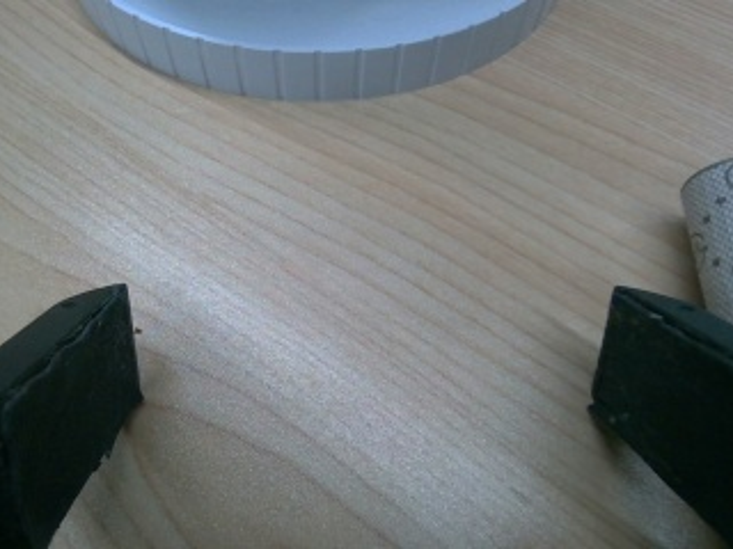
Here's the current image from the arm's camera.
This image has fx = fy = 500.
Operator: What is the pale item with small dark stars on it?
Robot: A rolled piece of patterned fabric
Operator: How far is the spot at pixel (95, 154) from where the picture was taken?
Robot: From the look of it, the spot at pixel (95, 154) is 11.9 centimetres from the camera.
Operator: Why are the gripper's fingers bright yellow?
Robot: The gripper's fingers are black, not yellow.
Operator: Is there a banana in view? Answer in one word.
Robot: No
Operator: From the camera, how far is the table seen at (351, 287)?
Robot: Looking through the camera, the table seen at (351, 287) is about 10.7 centimetres away.
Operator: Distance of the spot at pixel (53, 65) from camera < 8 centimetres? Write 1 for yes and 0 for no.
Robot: 0
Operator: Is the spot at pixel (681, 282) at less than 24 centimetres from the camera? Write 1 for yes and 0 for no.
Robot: 1
